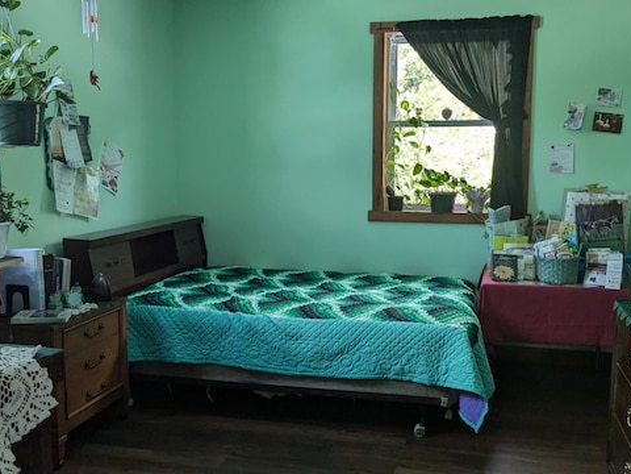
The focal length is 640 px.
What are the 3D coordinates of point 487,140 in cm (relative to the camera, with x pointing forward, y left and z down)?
(412, -111, -62)

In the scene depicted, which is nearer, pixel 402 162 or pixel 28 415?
pixel 28 415

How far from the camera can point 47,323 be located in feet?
8.79

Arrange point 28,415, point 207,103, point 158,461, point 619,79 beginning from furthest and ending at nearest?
point 207,103 > point 619,79 > point 158,461 > point 28,415

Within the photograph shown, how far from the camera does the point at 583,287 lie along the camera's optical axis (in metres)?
3.36

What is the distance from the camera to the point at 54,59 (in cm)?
330

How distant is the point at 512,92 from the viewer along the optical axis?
392cm

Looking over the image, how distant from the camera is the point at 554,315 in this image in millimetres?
3393

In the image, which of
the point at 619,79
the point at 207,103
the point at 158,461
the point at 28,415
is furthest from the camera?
the point at 207,103

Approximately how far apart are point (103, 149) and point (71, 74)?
0.46 m

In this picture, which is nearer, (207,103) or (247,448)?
(247,448)

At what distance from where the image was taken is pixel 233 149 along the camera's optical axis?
4.47 metres

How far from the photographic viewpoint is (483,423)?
3168 mm

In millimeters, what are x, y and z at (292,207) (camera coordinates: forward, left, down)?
(4408, 157, -203)

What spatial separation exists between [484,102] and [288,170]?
1361mm

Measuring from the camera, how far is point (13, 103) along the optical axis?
2.58 metres

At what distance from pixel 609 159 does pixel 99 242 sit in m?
3.00

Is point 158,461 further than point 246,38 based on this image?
No

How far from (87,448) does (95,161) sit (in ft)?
5.16

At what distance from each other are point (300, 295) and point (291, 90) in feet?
4.88

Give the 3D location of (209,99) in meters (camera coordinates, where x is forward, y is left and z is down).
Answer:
(4.46, 0.73, -0.95)

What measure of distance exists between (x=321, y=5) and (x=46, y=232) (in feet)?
7.33

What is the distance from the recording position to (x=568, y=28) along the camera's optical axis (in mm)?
3835
